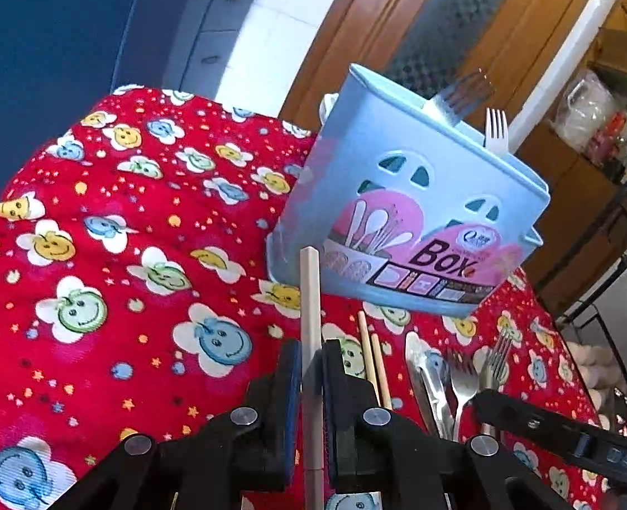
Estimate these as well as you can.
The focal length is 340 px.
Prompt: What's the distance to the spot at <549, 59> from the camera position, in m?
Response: 1.000 meters

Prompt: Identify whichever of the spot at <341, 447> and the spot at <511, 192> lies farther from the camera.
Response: The spot at <511, 192>

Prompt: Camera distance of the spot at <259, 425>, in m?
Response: 0.077 meters

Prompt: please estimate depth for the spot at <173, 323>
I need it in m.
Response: 0.158 meters

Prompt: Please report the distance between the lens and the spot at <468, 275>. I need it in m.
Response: 0.234 meters

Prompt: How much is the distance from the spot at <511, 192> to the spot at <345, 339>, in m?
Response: 0.134 meters

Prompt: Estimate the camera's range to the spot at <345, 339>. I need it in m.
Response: 0.197 meters

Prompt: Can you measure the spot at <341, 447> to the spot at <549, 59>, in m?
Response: 1.586 meters

